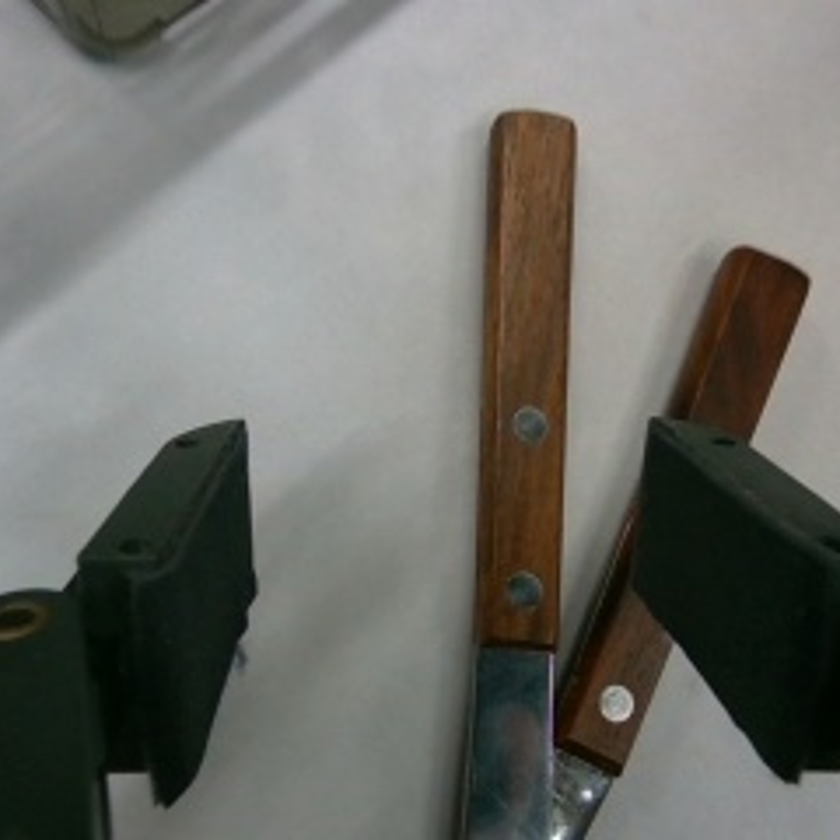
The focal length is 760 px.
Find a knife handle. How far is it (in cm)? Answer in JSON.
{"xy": [530, 148], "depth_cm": 14.0}
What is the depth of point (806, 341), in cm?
15.1
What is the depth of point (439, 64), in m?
0.153
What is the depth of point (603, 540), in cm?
13.8
